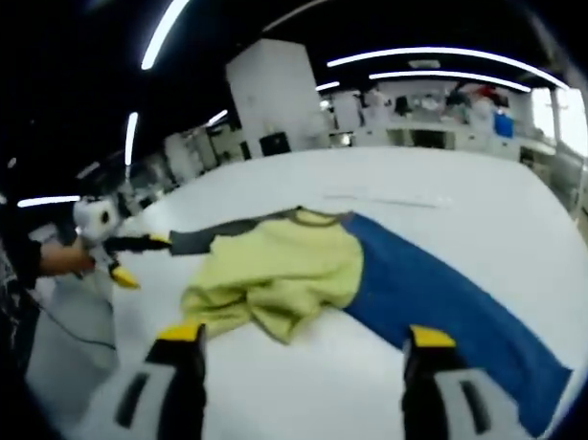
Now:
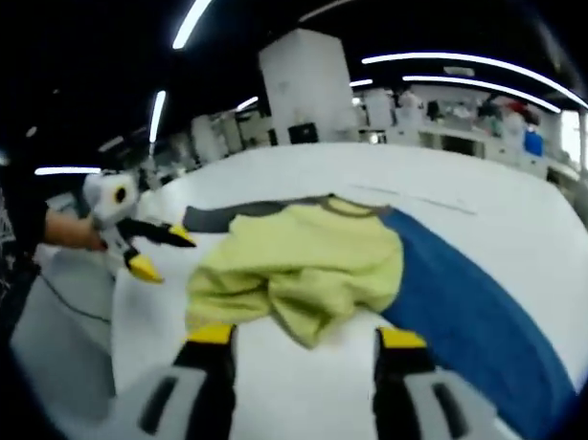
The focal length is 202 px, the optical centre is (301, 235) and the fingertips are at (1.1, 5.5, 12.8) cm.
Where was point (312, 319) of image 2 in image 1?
[285, 321]
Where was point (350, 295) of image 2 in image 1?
[314, 297]
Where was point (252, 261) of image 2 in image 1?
[231, 278]
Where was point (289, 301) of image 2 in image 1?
[265, 308]
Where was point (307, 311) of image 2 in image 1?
[281, 314]
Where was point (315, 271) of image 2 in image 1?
[284, 280]
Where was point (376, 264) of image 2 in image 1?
[337, 268]
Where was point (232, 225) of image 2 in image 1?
[212, 246]
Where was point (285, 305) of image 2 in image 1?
[263, 311]
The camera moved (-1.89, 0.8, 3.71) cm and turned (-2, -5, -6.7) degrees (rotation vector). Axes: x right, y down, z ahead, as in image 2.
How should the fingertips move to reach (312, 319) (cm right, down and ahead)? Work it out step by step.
Match in image 1: (285, 321)
Lens distortion: too large to triangulate
Estimated depth: about 16.6 cm
Right of the camera: about 1.0 cm
Down from the camera: about 7.4 cm
Offset = (right, down, depth) - fingertips = (1.0, 7.4, 16.6) - (1.1, 5.5, 12.8) = (-0.1, 1.9, 3.8) cm
Is that point where the fingertips would close? no
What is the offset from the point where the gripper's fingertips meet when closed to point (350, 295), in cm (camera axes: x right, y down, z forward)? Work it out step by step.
Match in image 1: (314, 297)
Lens distortion: too large to triangulate
Estimated depth: about 16.9 cm
Right of the camera: about 4.4 cm
Down from the camera: about 5.3 cm
Offset = (right, down, depth) - fingertips = (4.4, 5.3, 16.9) - (1.1, 5.5, 12.8) = (3.3, -0.2, 4.1) cm
Is that point where the fingertips would close? no
